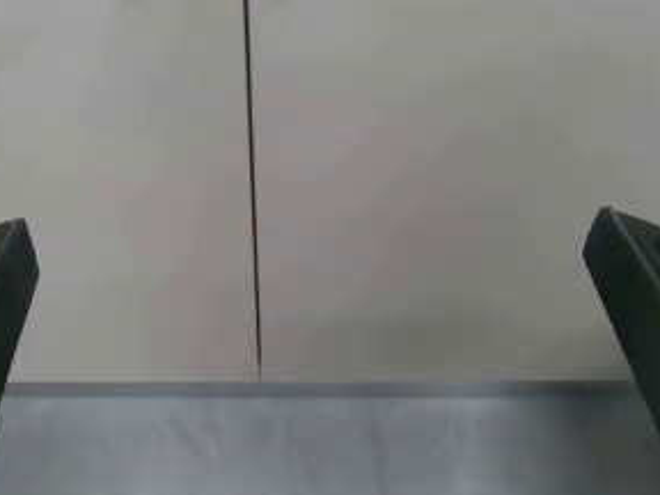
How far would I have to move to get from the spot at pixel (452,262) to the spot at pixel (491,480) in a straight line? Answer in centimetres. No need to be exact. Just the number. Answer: 28
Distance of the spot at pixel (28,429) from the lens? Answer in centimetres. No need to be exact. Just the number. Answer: 72
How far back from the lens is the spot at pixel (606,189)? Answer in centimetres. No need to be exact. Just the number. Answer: 51
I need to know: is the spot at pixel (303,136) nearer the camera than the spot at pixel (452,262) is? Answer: yes
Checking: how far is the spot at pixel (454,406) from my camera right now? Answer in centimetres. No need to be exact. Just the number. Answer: 77
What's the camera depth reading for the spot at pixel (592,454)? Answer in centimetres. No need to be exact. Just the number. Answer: 75
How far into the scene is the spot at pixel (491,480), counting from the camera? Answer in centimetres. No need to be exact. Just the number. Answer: 73
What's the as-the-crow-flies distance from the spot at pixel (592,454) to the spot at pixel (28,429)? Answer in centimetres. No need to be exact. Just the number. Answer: 55
